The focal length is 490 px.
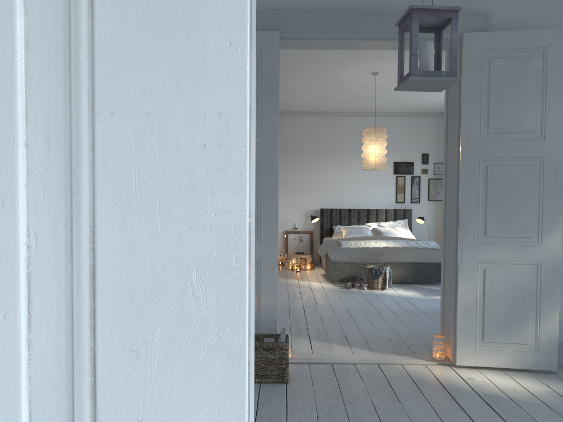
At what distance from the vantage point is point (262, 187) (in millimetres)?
3398

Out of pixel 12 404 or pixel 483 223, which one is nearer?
pixel 12 404

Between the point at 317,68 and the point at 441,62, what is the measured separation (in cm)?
407

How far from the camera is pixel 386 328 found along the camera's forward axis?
4.54m

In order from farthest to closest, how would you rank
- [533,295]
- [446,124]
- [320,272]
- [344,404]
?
1. [320,272]
2. [446,124]
3. [533,295]
4. [344,404]

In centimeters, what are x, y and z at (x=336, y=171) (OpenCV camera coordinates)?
(103, -91, 905)

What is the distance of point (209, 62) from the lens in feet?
1.26

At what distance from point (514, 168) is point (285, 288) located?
3774 mm

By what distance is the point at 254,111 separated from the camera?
662 mm

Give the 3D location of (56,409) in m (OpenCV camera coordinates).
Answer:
(-0.19, 0.16, 0.40)

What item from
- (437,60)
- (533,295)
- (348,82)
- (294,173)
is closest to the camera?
(437,60)

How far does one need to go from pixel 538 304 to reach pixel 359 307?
7.52ft

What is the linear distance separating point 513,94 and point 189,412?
11.5ft

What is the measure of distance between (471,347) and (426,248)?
3.59 m

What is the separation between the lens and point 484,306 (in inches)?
134

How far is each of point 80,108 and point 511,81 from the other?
11.5ft

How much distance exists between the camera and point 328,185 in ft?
29.7

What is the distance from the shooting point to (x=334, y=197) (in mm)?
9071

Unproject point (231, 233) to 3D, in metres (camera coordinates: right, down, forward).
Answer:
(-0.04, 0.01, 0.39)

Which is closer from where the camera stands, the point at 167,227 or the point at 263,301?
the point at 167,227

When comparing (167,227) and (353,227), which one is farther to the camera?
(353,227)

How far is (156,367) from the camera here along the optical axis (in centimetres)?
39

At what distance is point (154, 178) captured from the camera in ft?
1.27
